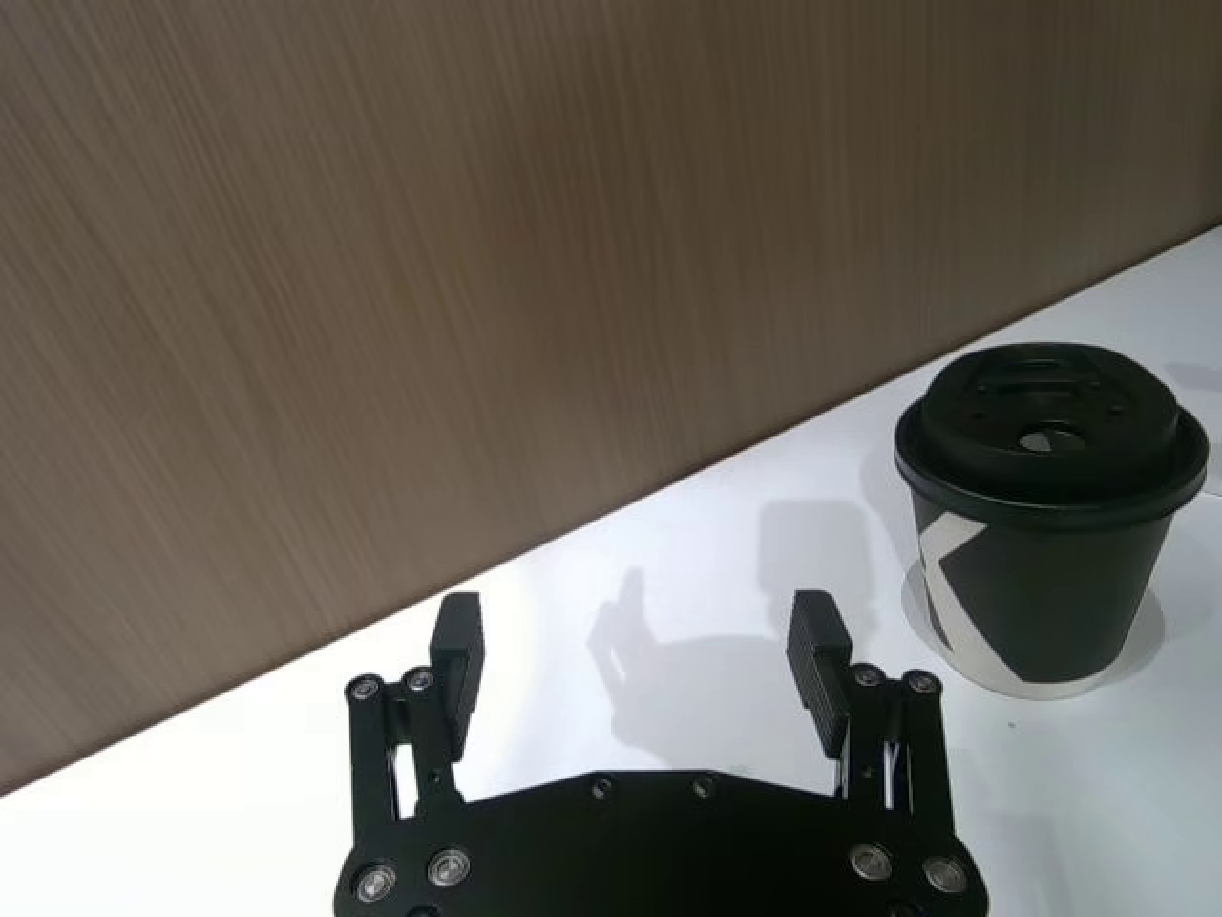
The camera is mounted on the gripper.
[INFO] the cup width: 8.9 cm
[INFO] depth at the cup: 22.5 cm
